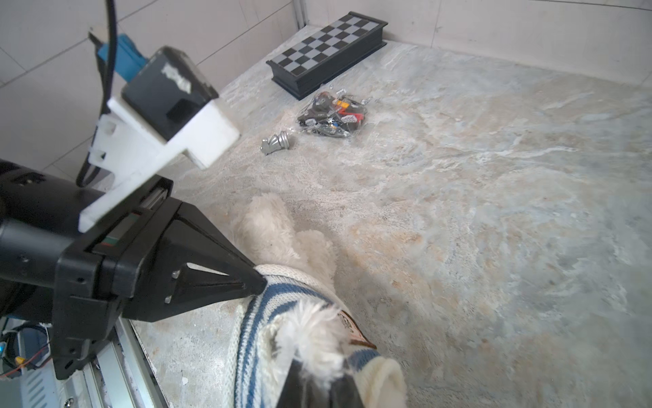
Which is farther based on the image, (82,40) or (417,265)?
(82,40)

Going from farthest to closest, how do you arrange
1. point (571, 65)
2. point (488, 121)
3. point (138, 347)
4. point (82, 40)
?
point (82, 40)
point (571, 65)
point (488, 121)
point (138, 347)

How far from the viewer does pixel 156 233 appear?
126 mm

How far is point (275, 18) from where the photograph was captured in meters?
0.65

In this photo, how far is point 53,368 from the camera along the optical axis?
29.3 centimetres

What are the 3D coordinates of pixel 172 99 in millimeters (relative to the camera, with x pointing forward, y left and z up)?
(106, 65, 52)

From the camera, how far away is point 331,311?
0.305 feet

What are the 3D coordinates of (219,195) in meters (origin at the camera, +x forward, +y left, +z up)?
(0.393, 0.162, 0.039)

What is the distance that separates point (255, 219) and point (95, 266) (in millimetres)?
120

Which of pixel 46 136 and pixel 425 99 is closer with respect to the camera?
pixel 425 99

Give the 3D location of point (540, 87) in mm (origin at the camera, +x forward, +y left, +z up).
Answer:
(369, -363, 199)

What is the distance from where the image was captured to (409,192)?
0.32 metres

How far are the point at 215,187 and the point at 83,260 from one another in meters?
0.32

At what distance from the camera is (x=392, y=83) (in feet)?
1.47

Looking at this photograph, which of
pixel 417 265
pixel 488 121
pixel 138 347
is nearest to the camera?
pixel 417 265

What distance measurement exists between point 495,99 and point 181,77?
0.47 meters

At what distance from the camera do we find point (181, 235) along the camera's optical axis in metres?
0.14

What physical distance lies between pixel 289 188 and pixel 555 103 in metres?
0.42

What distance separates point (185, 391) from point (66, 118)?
0.55 metres

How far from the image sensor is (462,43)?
0.47m

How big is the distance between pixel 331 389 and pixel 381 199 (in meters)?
0.28

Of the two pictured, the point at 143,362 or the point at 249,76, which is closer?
the point at 143,362

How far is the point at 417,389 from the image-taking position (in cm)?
21.6
